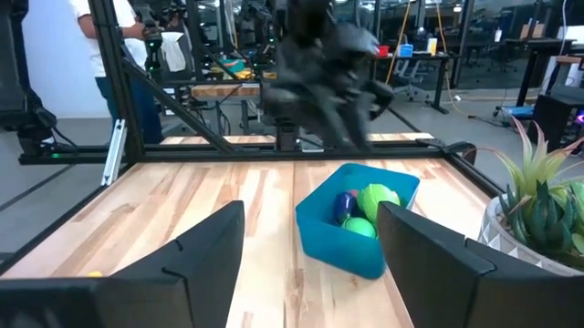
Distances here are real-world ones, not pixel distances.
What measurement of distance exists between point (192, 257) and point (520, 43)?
4.212 meters

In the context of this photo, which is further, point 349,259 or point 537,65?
point 537,65

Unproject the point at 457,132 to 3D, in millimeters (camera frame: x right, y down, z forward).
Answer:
(1807, -309, 3210)

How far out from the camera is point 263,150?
70.5cm

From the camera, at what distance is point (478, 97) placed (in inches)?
170.82

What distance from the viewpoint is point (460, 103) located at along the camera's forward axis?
418.4cm

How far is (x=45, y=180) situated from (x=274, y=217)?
9.140 feet

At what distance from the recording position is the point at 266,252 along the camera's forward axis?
40.6 cm

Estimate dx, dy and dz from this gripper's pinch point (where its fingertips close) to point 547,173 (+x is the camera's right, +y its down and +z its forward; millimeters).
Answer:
(195, -8, 126)

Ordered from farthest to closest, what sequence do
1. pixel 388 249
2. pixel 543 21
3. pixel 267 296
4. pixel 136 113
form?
pixel 543 21
pixel 136 113
pixel 267 296
pixel 388 249

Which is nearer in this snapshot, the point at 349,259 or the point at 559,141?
the point at 349,259

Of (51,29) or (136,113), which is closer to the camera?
(136,113)

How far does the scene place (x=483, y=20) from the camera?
3.857m

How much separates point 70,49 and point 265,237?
4112mm

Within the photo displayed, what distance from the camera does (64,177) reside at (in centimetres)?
252.5

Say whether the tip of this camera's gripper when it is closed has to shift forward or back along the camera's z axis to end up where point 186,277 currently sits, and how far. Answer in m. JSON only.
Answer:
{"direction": "back", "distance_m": 0.052}

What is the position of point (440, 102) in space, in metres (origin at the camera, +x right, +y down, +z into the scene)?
(2.133, -0.837, 4.233)

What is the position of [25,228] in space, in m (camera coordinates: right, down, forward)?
(-1.677, 0.426, 1.857)

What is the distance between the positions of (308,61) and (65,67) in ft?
13.943

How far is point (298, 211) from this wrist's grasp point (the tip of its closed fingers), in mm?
282

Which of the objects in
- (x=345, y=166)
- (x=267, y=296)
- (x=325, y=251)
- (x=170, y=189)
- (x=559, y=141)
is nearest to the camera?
(x=267, y=296)

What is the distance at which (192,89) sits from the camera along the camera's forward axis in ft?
5.411

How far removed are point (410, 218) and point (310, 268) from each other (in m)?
0.312

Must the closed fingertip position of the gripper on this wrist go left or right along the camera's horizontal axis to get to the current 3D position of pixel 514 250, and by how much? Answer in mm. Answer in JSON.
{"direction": "right", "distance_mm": 161}

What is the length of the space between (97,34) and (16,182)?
2.676m

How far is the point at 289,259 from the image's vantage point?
0.393 meters

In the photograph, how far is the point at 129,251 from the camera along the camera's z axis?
411 millimetres
